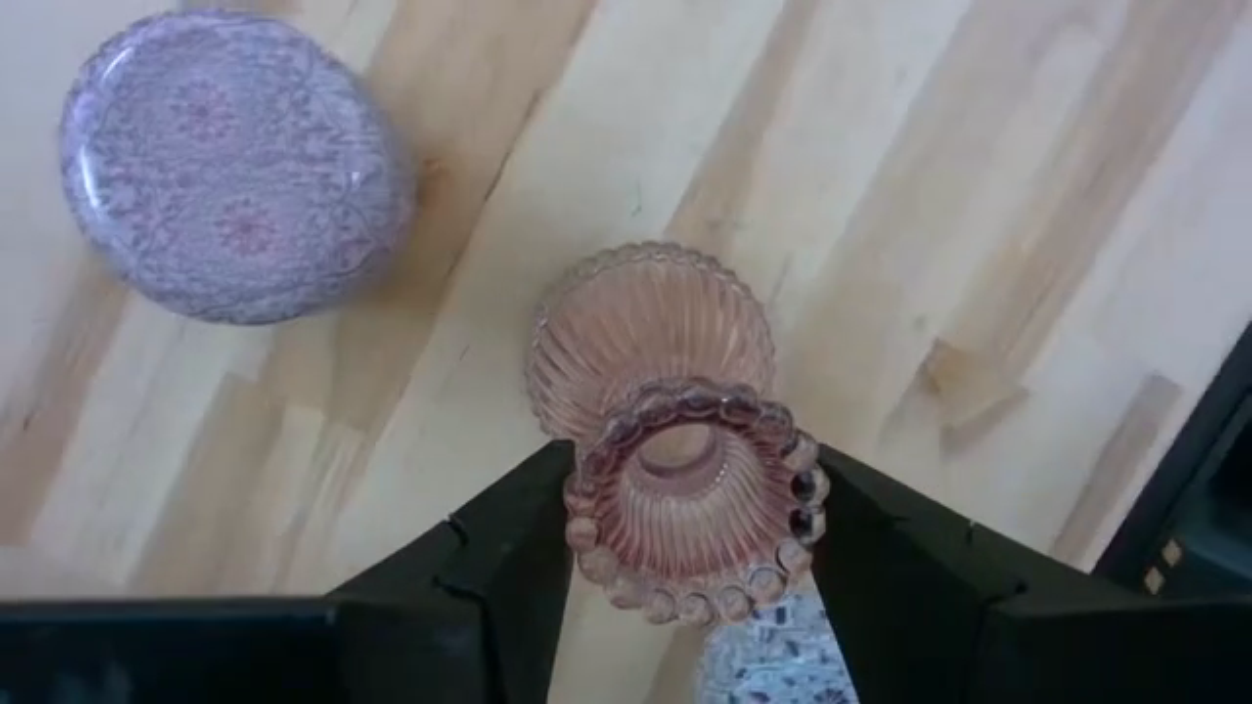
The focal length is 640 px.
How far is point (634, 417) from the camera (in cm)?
10.4
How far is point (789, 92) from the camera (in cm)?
18.2
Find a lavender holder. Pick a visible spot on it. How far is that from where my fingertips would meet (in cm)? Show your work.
Where the fingertips would meet: at (690, 469), depth ≈ 11.0 cm
Lavender holder: at (231, 167), depth ≈ 12.1 cm
Forward = object depth - fingertip depth = 12.1 - 11.0 = 1.1 cm
Right of the fingertips ≈ -8.7 cm
Down from the fingertips ≈ -5.6 cm
Total distance = sqrt(forward^2 + right^2 + down^2) = sqrt(1.1^2 + (-8.7)^2 + (-5.6)^2) = 10.4 cm
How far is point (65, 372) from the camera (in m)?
0.157
